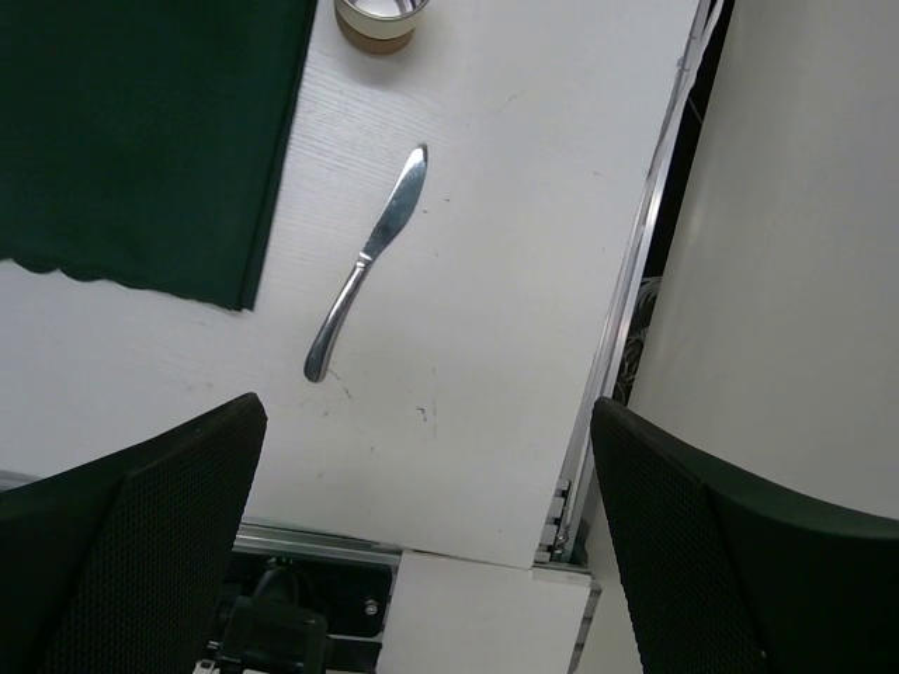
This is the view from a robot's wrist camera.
Along the gripper's axis, how far is the knife at pixel (408, 190) ahead of the jaws?

321 mm

Which direction and how far sideways to align the fingertips with the knife at pixel (408, 190)?

left by 32 mm

Which way is the green cloth at pixel (148, 113) from the fingertips, left or right, and how far?

left by 232 mm

